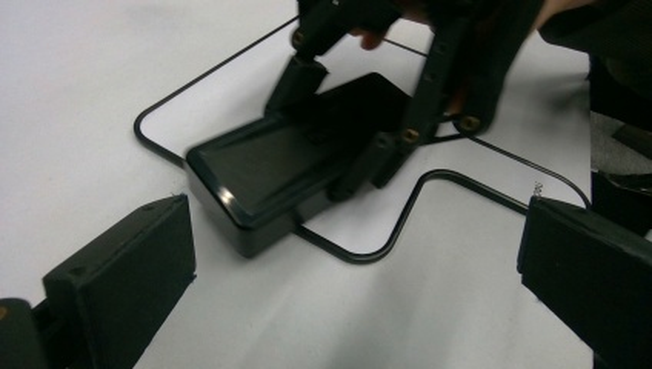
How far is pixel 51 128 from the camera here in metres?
0.188

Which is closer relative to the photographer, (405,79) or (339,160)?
(339,160)

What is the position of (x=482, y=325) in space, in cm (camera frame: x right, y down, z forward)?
(6.9, 6.2, 14.6)

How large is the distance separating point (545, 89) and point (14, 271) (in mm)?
364

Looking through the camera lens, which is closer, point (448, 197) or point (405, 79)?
point (448, 197)

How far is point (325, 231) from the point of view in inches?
6.45

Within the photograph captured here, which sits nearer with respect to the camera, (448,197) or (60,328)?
(60,328)

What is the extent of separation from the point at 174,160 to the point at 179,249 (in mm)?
114

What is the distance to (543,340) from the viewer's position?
0.476ft

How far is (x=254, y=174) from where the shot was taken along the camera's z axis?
14.1cm

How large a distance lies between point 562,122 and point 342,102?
0.186 m

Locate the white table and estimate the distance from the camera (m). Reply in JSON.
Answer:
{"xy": [93, 93], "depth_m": 0.211}

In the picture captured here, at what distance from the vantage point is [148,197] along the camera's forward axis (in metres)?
0.167

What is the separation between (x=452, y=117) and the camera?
0.411 ft

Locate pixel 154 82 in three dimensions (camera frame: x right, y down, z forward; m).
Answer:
(-0.116, -0.069, 0.225)

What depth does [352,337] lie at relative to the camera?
13.7 centimetres

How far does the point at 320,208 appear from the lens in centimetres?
16.3

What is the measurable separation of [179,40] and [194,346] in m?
0.229
